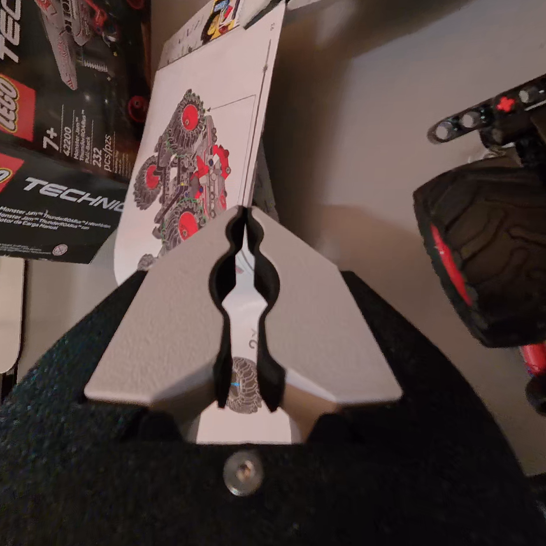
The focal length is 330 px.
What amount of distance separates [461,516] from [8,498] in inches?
2.60

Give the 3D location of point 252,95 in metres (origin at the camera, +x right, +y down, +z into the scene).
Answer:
(-0.011, -0.088, 0.154)

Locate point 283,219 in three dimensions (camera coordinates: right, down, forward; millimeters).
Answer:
(5, -40, 232)

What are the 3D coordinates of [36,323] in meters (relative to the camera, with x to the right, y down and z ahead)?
(-0.230, 0.046, 0.305)

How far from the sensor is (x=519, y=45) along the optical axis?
19.0cm

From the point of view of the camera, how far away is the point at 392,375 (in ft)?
0.240

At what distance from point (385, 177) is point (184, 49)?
0.503ft

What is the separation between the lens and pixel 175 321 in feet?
0.262

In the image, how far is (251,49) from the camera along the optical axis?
6.18 inches

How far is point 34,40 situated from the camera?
16.4 centimetres

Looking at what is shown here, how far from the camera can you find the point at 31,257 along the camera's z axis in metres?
0.233

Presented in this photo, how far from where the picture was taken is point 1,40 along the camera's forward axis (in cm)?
14.8

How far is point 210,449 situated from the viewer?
0.179 feet

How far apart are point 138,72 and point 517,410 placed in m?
0.340

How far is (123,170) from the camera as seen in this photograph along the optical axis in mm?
234
